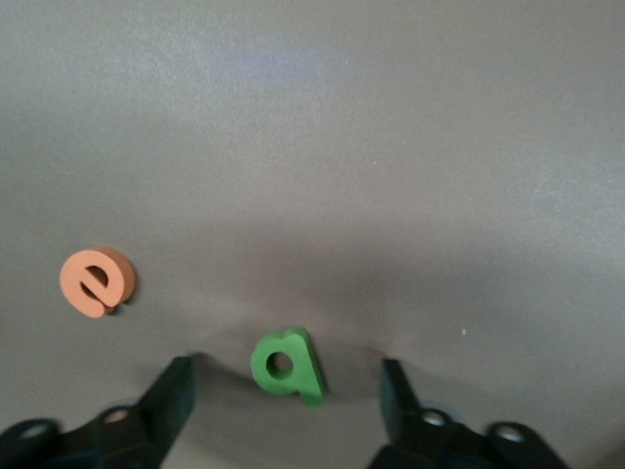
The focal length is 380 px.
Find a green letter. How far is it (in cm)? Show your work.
Position in the image: (303, 380)
Edge pixels: (255, 381), (316, 363)
Apparent size = √((316 - 255)² + (381 - 363)²) = 64 px
Actual size ≈ 2.5 cm
Depth = focal length · actual size / apparent size = 380 · 2.5 / 64 = 14.8 cm
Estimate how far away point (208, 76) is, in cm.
13.8
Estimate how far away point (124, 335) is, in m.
0.155
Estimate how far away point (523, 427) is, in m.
0.101
